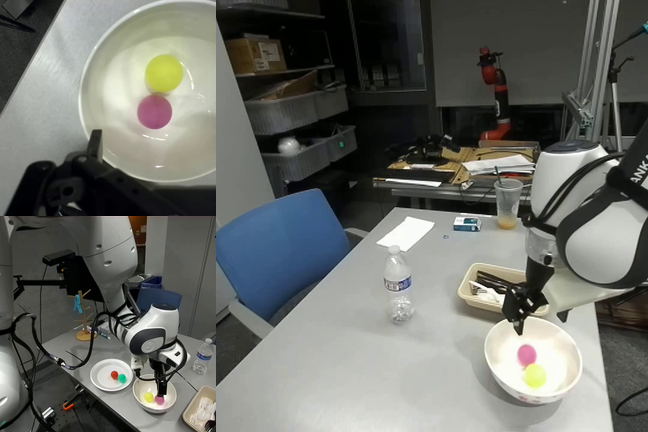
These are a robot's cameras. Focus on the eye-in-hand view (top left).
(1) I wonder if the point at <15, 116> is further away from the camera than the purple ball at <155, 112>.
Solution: yep
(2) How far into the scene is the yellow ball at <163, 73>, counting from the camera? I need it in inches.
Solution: roughly 8.7 inches
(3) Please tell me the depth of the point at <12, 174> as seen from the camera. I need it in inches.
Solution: roughly 13.0 inches
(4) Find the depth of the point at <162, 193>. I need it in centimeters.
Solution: roughly 8.8 centimeters
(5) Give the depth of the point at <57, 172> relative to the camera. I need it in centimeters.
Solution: roughly 11.3 centimeters
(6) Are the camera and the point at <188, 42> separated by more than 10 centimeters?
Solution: yep
